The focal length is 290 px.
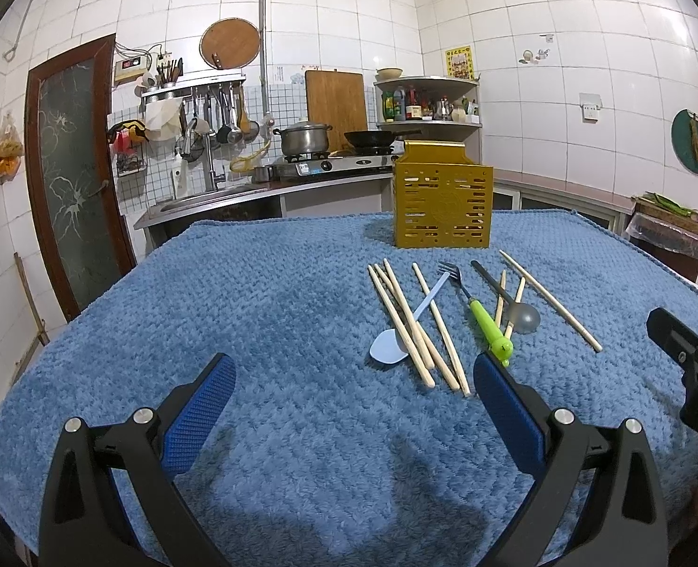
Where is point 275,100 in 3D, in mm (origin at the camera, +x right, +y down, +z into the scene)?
(-441, -1082, 1438)

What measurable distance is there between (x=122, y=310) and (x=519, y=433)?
0.417 m

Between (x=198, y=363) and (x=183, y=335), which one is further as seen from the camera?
(x=183, y=335)

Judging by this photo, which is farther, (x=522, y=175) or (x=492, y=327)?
(x=522, y=175)

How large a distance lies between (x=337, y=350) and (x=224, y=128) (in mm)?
1485

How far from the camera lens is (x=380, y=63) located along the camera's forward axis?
167.2cm

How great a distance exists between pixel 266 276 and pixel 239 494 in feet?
0.925

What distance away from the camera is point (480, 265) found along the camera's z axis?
355 mm

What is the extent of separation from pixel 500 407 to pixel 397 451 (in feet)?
0.296

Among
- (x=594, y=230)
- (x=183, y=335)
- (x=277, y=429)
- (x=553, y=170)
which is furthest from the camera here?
(x=553, y=170)

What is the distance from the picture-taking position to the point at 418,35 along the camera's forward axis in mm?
1706

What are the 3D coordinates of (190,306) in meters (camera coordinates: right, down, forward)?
(-0.186, 0.028, 0.307)

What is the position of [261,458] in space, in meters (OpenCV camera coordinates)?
(-0.052, 0.105, 0.145)

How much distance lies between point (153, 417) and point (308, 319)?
21.4 centimetres

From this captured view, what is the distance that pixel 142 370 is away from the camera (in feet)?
0.665

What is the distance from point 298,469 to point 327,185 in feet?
3.909

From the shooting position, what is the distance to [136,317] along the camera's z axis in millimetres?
283

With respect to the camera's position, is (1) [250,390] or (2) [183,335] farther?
(2) [183,335]

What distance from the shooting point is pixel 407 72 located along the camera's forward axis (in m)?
1.804

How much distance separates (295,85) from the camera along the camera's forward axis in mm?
1460

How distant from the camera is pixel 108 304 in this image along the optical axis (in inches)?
12.06

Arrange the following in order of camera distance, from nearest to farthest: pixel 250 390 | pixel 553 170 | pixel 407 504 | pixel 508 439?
pixel 508 439 → pixel 407 504 → pixel 250 390 → pixel 553 170

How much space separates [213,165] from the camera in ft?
4.473
